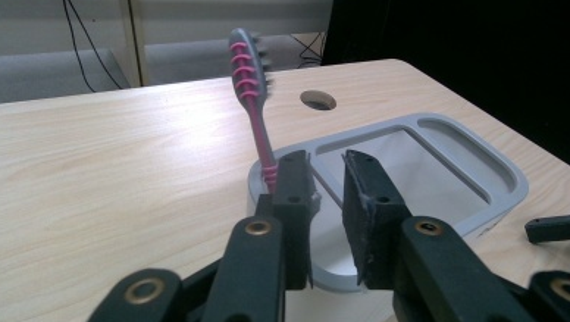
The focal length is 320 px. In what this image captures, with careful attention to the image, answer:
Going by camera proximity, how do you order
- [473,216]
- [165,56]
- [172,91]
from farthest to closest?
[165,56], [172,91], [473,216]

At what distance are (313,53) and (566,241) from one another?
1997 millimetres

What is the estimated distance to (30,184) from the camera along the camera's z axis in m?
0.255

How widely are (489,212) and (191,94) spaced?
0.331 meters

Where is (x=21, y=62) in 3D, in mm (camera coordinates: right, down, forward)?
(-1187, -444, 1463)

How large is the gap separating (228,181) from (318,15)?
5.576 feet

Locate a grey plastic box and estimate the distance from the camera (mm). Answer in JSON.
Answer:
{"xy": [514, 181], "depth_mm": 171}

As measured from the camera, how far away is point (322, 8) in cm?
173.5

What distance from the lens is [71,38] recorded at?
47.55 inches

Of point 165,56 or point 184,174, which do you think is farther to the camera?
point 165,56

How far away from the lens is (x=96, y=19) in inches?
47.70

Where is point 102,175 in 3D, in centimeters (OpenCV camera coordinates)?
(-15.3, 1.2, 27.2)

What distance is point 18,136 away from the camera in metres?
0.292

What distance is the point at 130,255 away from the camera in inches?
8.82

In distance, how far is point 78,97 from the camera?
34.6 cm

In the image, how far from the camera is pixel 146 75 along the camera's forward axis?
1.476 meters

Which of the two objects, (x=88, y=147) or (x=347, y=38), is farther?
(x=347, y=38)

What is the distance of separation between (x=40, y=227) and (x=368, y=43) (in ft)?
4.313
